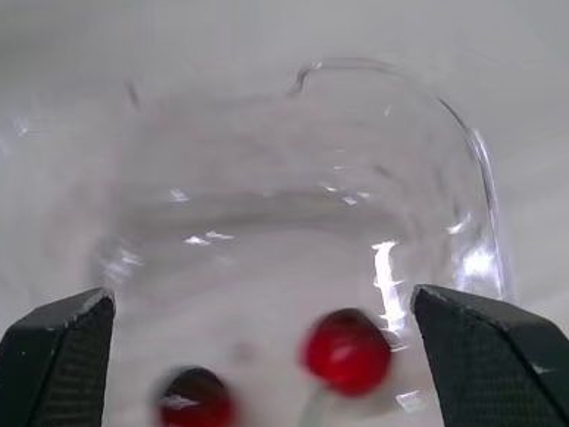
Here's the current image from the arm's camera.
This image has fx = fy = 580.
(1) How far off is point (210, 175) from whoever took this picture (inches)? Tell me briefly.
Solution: It's roughly 9.7 inches from the lens.
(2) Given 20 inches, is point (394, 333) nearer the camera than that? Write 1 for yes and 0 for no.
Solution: 1
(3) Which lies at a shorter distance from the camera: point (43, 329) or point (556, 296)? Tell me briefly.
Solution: The nearer one is point (43, 329).
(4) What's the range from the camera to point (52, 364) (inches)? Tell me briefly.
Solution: It's 2.6 inches away.
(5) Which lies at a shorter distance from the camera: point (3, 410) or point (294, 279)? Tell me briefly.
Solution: That would be point (3, 410).
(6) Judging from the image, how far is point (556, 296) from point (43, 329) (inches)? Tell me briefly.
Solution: Somewhere around 8.0 inches.
